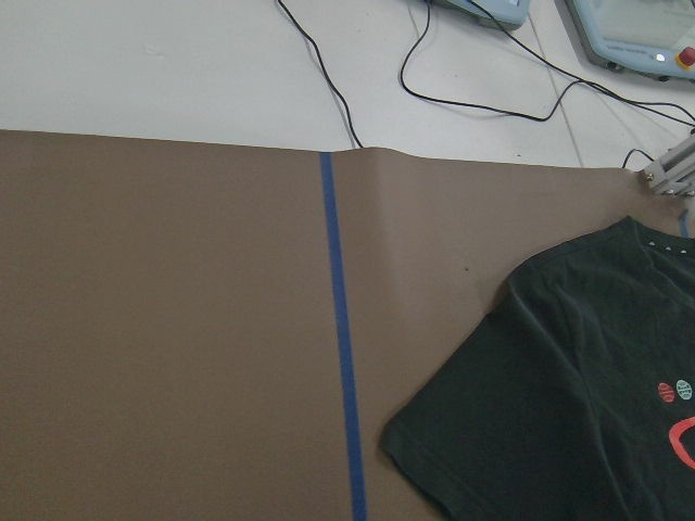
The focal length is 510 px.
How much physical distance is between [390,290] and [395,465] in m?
0.134

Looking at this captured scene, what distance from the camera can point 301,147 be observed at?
580 millimetres

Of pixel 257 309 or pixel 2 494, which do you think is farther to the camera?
pixel 257 309

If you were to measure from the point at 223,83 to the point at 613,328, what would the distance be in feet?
1.595

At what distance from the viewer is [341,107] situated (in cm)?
62.1

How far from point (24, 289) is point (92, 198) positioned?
8.1cm

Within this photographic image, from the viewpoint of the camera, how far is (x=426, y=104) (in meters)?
0.665

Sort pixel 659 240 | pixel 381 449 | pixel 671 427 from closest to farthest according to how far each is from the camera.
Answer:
pixel 381 449 < pixel 671 427 < pixel 659 240

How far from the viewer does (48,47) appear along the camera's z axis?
1.767ft

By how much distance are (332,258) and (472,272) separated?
128mm

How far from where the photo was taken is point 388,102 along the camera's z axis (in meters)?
0.648

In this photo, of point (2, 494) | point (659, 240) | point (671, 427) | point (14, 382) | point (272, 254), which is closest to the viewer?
point (2, 494)

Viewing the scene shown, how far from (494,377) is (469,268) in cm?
9.6

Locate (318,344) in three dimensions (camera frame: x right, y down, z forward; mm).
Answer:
(-22, 61, 379)

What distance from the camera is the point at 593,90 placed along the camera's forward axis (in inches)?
30.64

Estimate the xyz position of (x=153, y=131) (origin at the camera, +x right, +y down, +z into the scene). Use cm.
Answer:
(-20.5, -13.9, 53.2)

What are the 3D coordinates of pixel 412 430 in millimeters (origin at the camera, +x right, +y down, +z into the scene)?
(47, 123, 371)

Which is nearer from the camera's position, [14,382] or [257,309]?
[14,382]

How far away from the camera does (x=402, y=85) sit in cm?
66.7

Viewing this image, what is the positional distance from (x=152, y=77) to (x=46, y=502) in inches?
17.31

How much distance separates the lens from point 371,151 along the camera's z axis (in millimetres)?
460

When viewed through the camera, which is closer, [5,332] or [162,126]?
[5,332]

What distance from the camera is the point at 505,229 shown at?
477 millimetres
